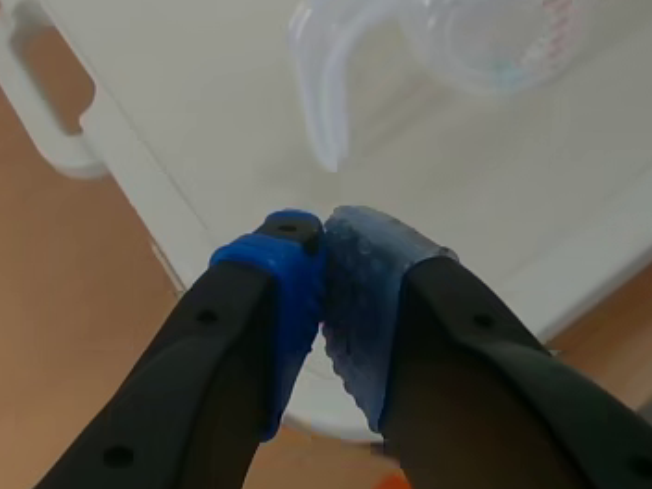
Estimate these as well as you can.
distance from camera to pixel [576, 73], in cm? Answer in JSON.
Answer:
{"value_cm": 30.6}
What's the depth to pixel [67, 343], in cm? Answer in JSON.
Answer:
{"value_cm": 56.4}
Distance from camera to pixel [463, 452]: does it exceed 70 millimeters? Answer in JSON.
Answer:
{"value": true}
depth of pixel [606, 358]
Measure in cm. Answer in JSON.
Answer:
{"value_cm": 47.4}
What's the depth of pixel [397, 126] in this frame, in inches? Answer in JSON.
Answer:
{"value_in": 12.4}
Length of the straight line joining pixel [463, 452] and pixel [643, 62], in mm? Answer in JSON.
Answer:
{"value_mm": 257}
